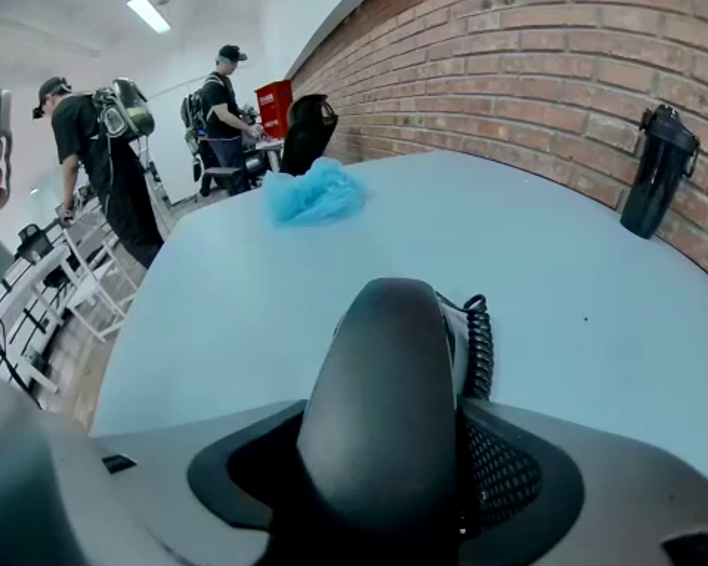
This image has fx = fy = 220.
Can you tell how far the point at (510, 265) is from the camera? Report lengths in centimeters. around 18.3 cm
Can you tell how far the point at (450, 376) is from the camera? Report lengths in centimeters. around 8.7 cm
Can you tell how far the point at (417, 212) is from the camera? Report lengths in centimeters. around 29.0 cm
